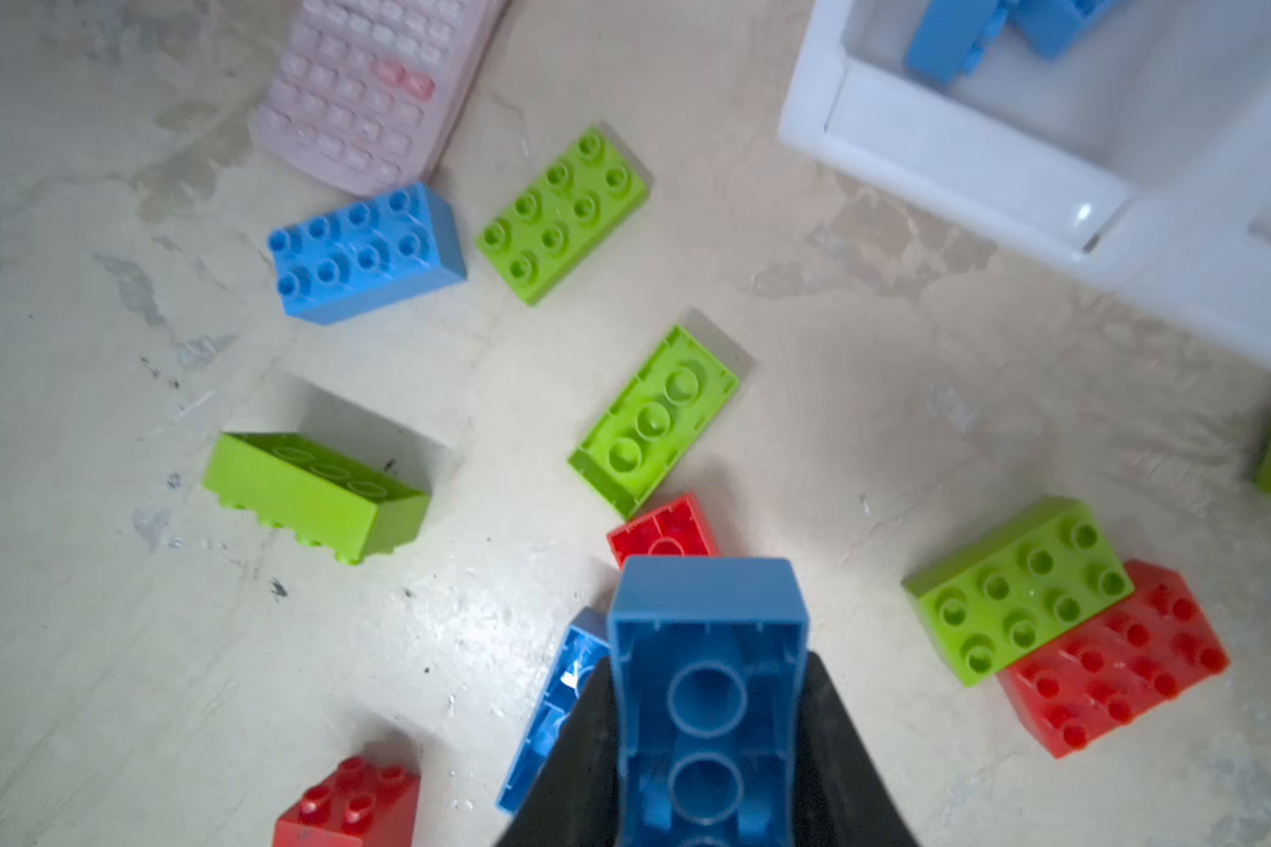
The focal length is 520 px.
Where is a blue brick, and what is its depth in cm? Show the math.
Location: (708, 621)
Endpoints: (619, 713), (796, 713)
Size in the image = 796 - 619 = 177 px
True size ≈ 2.8 cm
Depth = focal length * true size / size in the image = 520 * 2.8 / 177 = 8.2 cm
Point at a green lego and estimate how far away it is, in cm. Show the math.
Location: (1039, 576)
Endpoints: (931, 637), (1103, 537)
Size in the image = sqrt((1103 - 931)^2 + (637 - 537)^2) = 199 px
True size ≈ 6.2 cm
Depth = focal length * true size / size in the image = 520 * 6.2 / 199 = 16.2 cm
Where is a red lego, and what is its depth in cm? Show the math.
Location: (1145, 650)
Endpoints: (1013, 707), (1196, 605)
Size in the image = sqrt((1196 - 1013)^2 + (707 - 605)^2) = 210 px
True size ≈ 6.5 cm
Depth = focal length * true size / size in the image = 520 * 6.5 / 210 = 16.1 cm
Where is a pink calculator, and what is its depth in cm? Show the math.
Location: (394, 21)
Endpoints: (297, 14), (468, 88)
Size in the image = sqrt((468 - 297)^2 + (88 - 14)^2) = 186 px
True size ≈ 7.6 cm
Depth = focal length * true size / size in the image = 520 * 7.6 / 186 = 21.2 cm
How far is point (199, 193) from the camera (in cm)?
22.0
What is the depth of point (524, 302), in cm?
20.7
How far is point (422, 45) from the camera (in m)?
0.202
